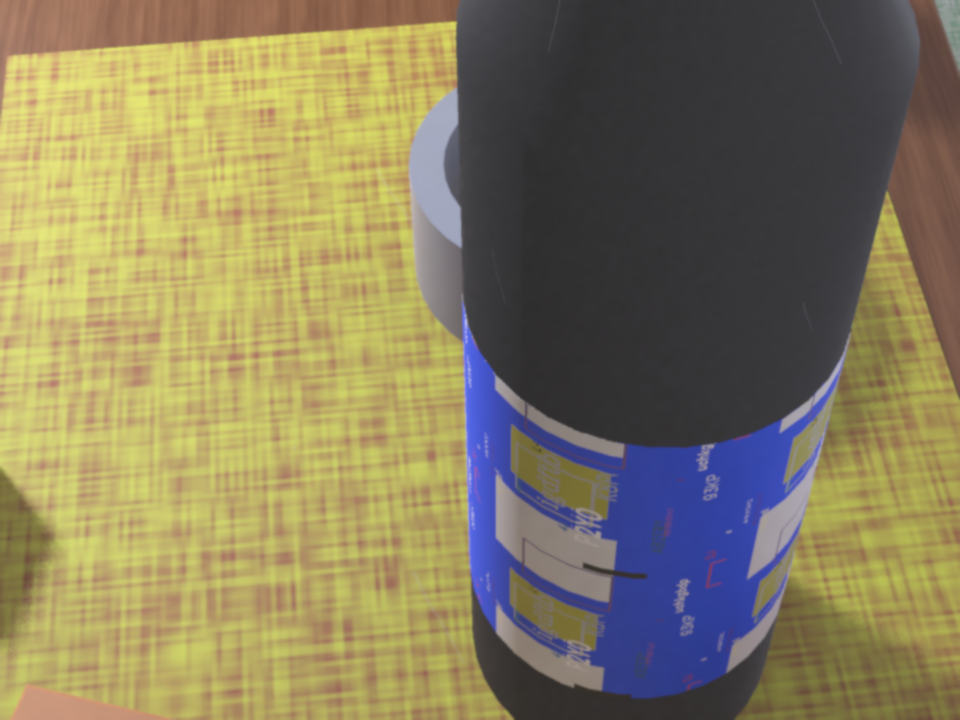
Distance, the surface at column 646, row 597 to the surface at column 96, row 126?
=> 32.9cm
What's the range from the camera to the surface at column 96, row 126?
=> 64.1cm
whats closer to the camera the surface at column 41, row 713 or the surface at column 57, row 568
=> the surface at column 41, row 713
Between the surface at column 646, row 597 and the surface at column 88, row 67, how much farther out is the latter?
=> 25.2cm
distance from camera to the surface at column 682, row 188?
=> 29.8cm
